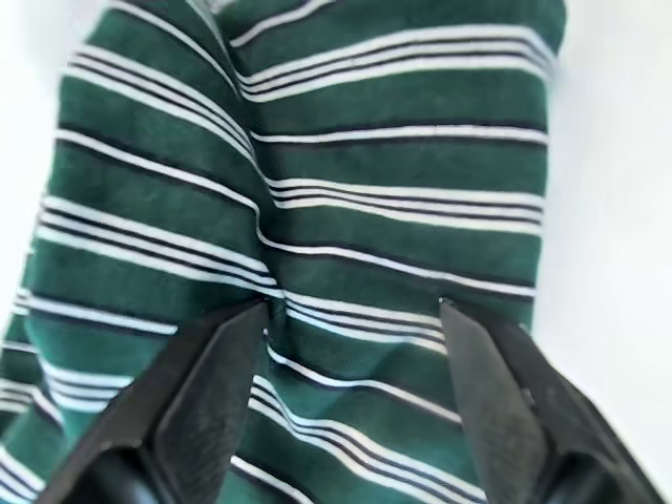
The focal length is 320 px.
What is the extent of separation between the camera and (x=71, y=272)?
81mm

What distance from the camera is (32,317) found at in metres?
0.08

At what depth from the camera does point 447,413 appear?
9.0cm

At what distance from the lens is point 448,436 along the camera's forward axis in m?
0.09

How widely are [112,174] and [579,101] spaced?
139 millimetres

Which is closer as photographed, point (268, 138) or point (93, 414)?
point (93, 414)

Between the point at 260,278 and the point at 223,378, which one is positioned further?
the point at 260,278

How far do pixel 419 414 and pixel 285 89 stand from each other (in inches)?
4.46

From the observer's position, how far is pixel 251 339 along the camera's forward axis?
0.08m

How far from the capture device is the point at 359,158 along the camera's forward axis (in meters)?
0.10

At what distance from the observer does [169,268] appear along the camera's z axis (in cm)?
8.8

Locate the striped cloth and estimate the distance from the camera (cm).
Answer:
(399, 210), 9.8 cm

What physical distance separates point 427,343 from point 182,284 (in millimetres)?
73

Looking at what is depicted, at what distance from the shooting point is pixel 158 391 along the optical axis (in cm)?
5.8

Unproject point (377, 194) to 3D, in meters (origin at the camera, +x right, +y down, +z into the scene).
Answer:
(0.011, -0.025, 0.100)

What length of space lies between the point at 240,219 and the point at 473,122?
0.236ft

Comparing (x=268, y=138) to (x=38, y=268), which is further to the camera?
(x=268, y=138)

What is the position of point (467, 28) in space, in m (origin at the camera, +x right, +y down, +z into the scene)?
(0.033, -0.065, 0.085)
